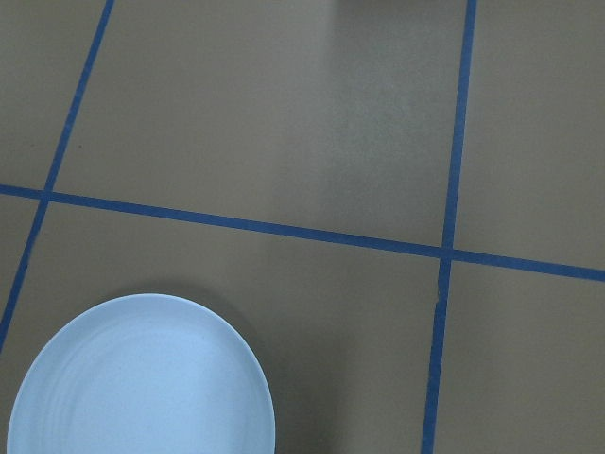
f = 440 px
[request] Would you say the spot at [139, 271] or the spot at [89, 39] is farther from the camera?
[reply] I think the spot at [89, 39].
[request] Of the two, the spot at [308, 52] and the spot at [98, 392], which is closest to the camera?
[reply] The spot at [98, 392] is closest.
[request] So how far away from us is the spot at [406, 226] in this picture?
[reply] Estimated at 40.8 centimetres.
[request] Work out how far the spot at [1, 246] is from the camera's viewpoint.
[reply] 44.1 centimetres.
